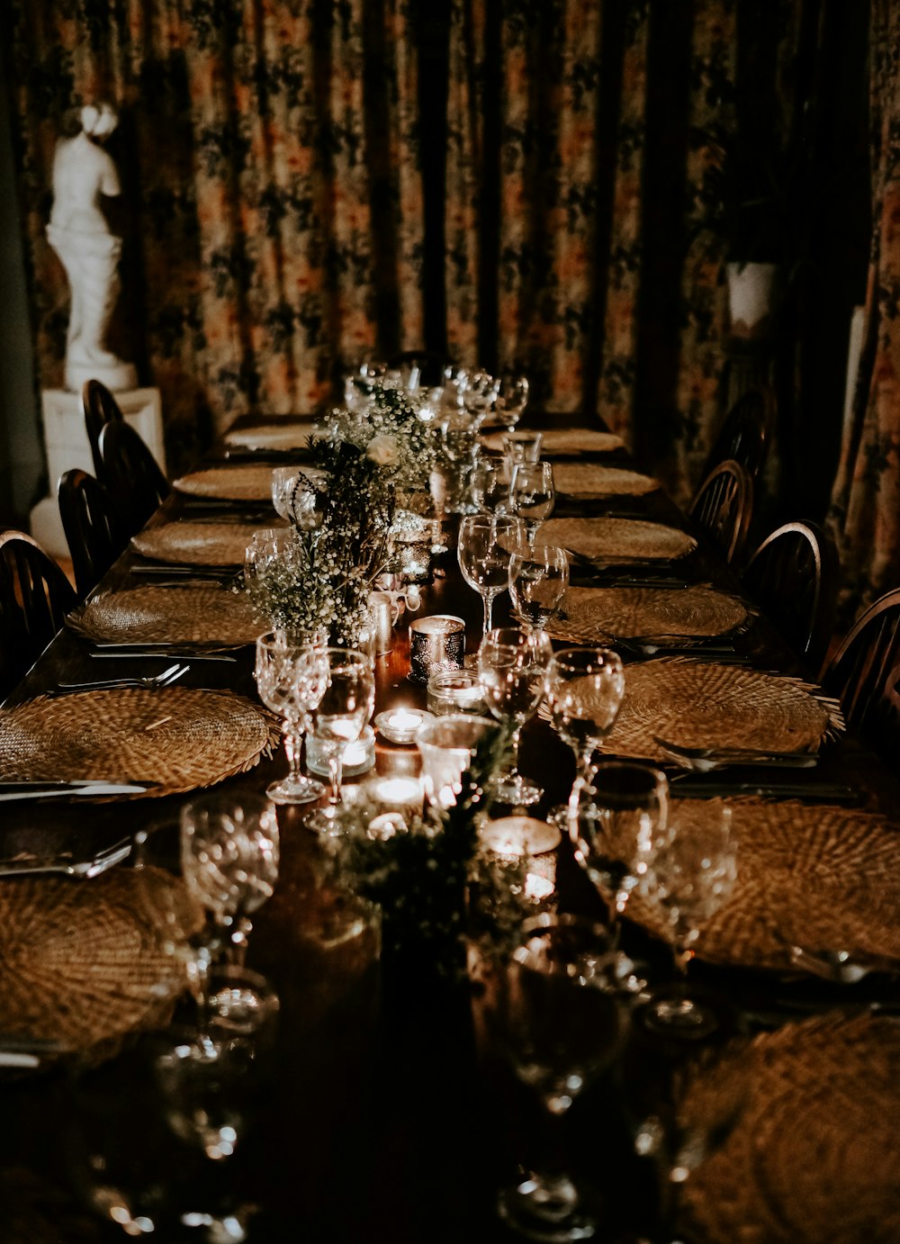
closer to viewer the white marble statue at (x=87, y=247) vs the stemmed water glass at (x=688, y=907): stemmed water glass
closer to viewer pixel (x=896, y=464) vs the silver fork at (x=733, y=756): silver fork at (x=733, y=756)
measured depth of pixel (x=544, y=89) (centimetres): 516.3
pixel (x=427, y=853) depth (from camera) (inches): 63.5
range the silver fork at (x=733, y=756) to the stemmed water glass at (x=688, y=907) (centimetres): 46.5
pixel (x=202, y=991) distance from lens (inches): 63.7
